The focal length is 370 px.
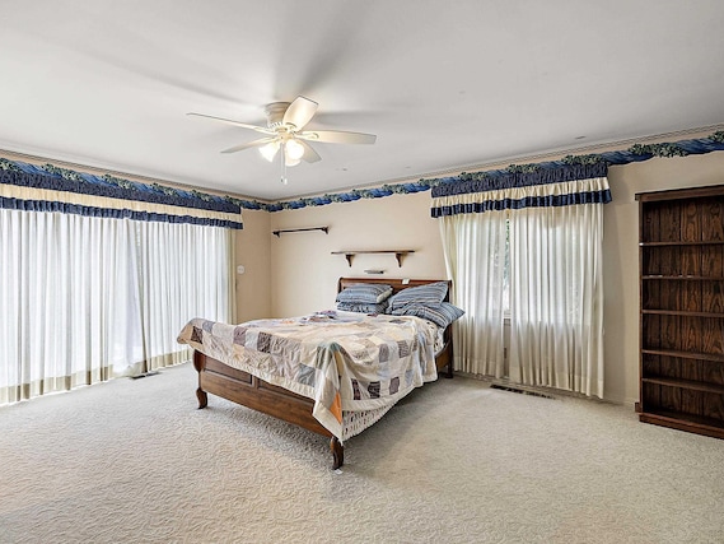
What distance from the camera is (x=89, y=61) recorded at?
6.71ft

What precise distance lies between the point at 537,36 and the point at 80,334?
16.7ft

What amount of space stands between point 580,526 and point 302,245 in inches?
199

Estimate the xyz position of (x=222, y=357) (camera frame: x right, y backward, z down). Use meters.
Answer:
(-1.29, -3.38, 0.79)

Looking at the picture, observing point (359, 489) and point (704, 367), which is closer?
point (359, 489)

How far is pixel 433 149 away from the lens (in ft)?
12.5

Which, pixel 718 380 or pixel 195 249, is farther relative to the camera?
pixel 195 249

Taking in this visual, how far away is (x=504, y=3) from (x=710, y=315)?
9.79ft

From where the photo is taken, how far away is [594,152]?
3.78 metres

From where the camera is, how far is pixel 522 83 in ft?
7.93

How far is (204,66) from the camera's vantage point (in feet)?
6.97

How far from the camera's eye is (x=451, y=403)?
3739 millimetres

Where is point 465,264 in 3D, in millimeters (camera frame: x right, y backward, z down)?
(1241, -4507, -91)

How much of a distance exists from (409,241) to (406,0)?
350cm

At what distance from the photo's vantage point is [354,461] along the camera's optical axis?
8.73 feet

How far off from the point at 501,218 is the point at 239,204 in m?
4.01

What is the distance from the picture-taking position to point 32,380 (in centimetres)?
382

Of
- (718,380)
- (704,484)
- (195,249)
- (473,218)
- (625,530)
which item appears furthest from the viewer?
(195,249)

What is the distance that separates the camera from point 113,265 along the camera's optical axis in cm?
446

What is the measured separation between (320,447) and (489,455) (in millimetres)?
1267

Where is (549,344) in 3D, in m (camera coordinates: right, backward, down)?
(2.00, -4.01, 0.78)

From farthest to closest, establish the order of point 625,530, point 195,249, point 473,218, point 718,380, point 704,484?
point 195,249, point 473,218, point 718,380, point 704,484, point 625,530

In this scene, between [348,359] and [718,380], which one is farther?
[718,380]
